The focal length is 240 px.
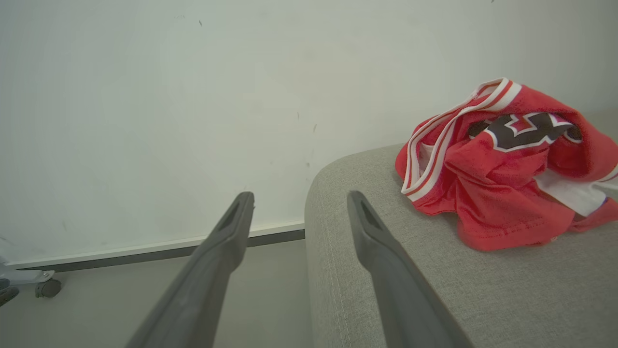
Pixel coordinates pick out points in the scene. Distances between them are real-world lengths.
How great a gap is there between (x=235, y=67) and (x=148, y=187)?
39.2cm

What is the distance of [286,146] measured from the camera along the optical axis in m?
0.562

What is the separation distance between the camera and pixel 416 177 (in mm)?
264

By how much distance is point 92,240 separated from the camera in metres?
0.720

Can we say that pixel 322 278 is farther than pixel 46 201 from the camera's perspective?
No

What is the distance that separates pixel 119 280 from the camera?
0.727m

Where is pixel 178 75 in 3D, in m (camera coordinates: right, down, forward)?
(-0.265, -0.239, 0.478)

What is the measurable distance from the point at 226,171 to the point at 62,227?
22.86 inches

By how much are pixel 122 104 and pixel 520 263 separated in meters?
0.708

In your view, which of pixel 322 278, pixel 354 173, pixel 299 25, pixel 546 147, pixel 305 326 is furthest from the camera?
pixel 305 326

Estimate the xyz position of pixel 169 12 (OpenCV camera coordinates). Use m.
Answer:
(-0.257, -0.330, 0.422)

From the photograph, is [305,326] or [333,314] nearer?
[333,314]

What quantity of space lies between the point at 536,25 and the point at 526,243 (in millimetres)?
515

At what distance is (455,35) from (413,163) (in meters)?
0.356

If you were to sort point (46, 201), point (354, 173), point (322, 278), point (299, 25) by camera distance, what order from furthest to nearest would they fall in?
1. point (46, 201)
2. point (299, 25)
3. point (354, 173)
4. point (322, 278)

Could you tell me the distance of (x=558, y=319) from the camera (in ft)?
0.465

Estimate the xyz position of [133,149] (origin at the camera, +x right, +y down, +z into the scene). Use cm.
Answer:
(-42.4, -10.2, 56.3)

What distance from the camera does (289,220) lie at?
0.683 metres

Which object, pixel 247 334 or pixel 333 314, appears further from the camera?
pixel 247 334

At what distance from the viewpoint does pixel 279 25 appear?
0.436 meters

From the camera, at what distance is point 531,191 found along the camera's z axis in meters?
0.189

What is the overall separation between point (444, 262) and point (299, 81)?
1.408 feet

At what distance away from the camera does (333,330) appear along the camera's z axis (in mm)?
212
